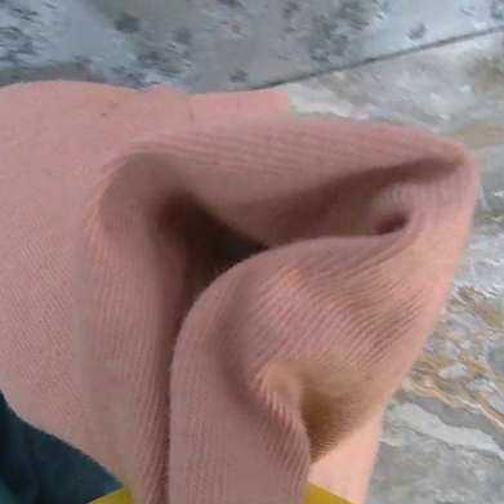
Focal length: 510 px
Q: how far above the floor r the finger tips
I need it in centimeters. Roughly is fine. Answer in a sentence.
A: To bring its tips level with the floor, the hand must descend 20 centimetres.
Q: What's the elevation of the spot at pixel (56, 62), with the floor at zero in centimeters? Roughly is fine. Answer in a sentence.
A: Relative to the floor, the height of the spot at pixel (56, 62) is 7 centimetres.
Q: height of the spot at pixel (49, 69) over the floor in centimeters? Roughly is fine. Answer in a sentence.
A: Measured up from the floor, the spot at pixel (49, 69) is at 6 centimetres.
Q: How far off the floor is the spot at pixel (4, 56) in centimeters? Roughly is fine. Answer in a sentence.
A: The spot at pixel (4, 56) is 8 centimetres above the floor.
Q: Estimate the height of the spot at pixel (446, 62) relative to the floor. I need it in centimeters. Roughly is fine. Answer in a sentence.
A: The spot at pixel (446, 62) is 0 centimetres above the floor.
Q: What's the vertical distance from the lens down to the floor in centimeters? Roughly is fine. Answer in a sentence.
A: The camera is 30 centimetres above the floor.
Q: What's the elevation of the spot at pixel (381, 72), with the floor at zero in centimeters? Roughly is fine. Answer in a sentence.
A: Measured up from the floor, the spot at pixel (381, 72) is at 0 centimetres.
